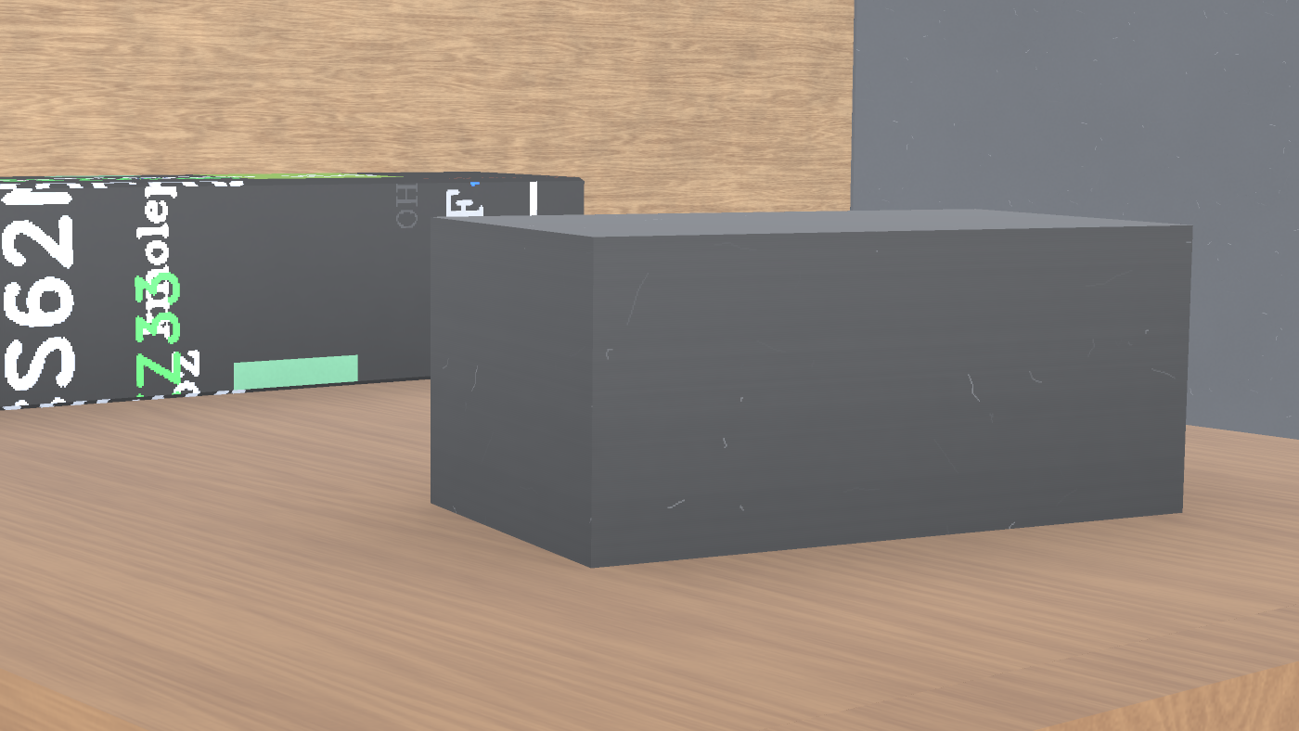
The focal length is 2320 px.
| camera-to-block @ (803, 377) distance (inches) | 11.9 |
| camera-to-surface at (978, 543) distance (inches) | 12.2 |
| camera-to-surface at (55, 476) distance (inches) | 14.1 |
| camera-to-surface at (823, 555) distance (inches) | 11.9 |
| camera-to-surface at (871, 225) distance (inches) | 12.6 |
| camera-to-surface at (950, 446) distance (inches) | 12.4 |
